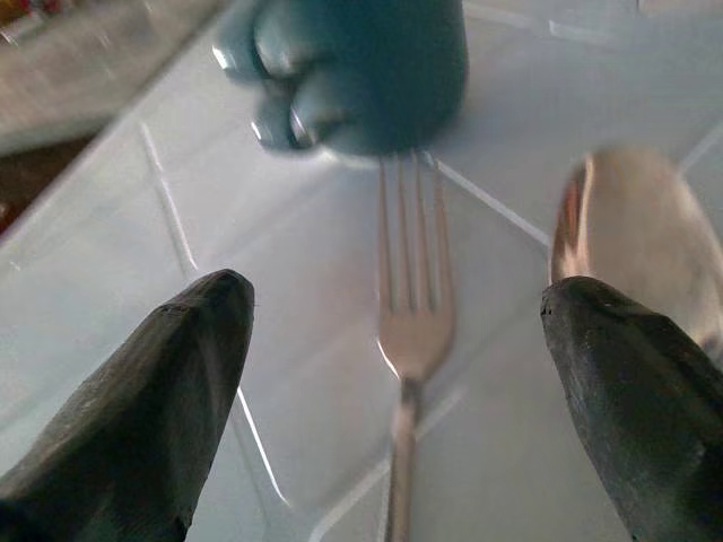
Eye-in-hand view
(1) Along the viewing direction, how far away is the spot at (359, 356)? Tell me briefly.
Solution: Maybe 13.4 centimeters.
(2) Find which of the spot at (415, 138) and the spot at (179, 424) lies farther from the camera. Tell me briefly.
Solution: The spot at (415, 138) is more distant.
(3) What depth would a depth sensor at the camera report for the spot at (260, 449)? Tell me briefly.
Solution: It's 12.5 centimeters away.
